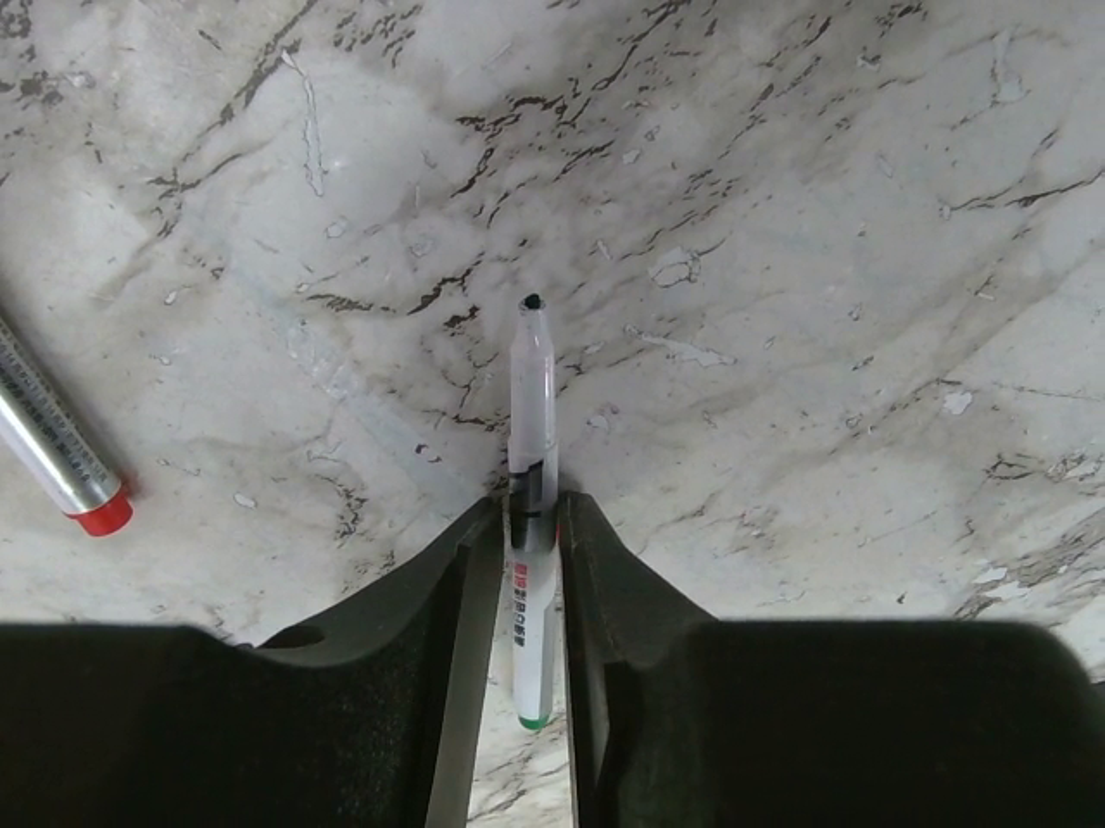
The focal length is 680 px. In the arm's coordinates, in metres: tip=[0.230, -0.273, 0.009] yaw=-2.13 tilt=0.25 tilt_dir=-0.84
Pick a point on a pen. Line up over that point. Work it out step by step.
Pen: at (530, 447)
Where the gripper would land: (526, 507)
Error right in the picture: about 0.002 m
Error up in the picture: about 0.020 m
Picture right, in the arm's axes = (cos(yaw), sin(yaw)) = (cos(-2.13), sin(-2.13)) = (-0.531, -0.848)
Picture up, in the arm's axes = (-sin(yaw), cos(yaw)) = (0.848, -0.531)
Move = error right * picture right + error up * picture up = 0.002 * (-0.531, -0.848) + 0.020 * (0.848, -0.531) = (0.016, -0.012) m
Goal = tip + move = (0.230, -0.273) + (0.016, -0.012) = (0.246, -0.285) m
Length of the move = sqrt(0.016^2 + (-0.012)^2) = 0.02000 m
Already lined up (within 0.02 m)? 0.02000 >= 0.02, so no
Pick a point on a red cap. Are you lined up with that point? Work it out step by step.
Red cap: at (106, 518)
Where the gripper would land: (526, 507)
Error right in the picture: about -0.082 m
Error up in the picture: about 0.012 m
Picture right, in the arm's axes = (cos(yaw), sin(yaw)) = (cos(-2.13), sin(-2.13)) = (-0.531, -0.848)
Picture up, in the arm's axes = (-sin(yaw), cos(yaw)) = (0.848, -0.531)
Move = error right * picture right + error up * picture up = -0.082 * (-0.531, -0.848) + 0.012 * (0.848, -0.531) = (0.054, 0.063) m
Goal = tip + move = (0.230, -0.273) + (0.054, 0.063) = (0.284, -0.210) m
Length of the move = sqrt(0.054^2 + 0.063^2) = 0.083 m
Lined up (within 0.02 m)? 0.083 >= 0.02, so no
